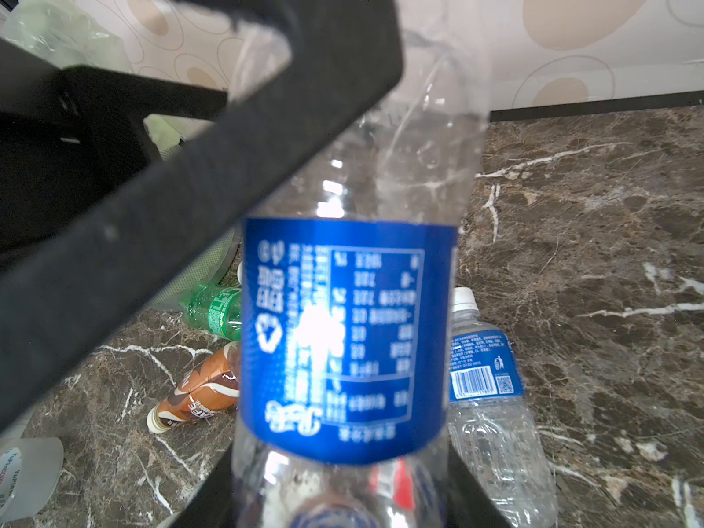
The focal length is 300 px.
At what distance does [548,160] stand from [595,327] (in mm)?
176

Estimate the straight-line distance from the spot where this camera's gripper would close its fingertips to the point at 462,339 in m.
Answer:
0.176

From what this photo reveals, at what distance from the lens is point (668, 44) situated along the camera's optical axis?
31.4 centimetres

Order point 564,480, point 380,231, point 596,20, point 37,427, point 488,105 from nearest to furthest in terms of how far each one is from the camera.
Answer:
point 380,231 < point 564,480 < point 596,20 < point 488,105 < point 37,427

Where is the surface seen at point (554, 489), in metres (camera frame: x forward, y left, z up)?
(0.237, -0.156, -0.163)

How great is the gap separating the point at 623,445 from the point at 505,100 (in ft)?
1.228

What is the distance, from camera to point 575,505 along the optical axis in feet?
0.757

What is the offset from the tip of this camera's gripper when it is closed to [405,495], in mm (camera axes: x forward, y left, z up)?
(-36, -14, 7)

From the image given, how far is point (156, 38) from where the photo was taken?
47.1cm

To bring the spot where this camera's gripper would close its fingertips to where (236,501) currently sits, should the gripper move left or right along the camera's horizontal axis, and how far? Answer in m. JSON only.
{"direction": "left", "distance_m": 0.021}

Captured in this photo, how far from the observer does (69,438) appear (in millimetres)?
439

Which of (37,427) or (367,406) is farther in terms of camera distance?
(37,427)

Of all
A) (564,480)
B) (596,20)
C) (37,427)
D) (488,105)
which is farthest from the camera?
(37,427)

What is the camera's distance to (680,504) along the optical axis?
21.4 centimetres

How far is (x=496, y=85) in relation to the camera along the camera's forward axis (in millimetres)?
395

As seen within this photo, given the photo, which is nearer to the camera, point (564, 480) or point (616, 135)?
point (564, 480)

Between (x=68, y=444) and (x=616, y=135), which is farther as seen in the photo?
(x=68, y=444)

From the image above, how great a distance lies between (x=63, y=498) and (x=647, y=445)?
0.674 meters

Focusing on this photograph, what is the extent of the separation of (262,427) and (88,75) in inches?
4.87

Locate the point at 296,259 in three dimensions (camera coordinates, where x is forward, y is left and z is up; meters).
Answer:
(0.052, 0.010, 0.001)

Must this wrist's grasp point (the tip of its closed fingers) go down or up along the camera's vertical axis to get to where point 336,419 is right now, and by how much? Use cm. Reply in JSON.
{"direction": "up", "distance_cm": 2.4}

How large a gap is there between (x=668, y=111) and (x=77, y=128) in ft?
1.580

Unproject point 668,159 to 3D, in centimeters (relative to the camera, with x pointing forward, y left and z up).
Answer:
(30.0, -30.6, 9.5)

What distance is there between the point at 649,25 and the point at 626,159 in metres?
0.122

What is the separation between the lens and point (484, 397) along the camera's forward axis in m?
0.226

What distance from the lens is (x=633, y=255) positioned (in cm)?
27.9

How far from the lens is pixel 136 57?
0.519 metres
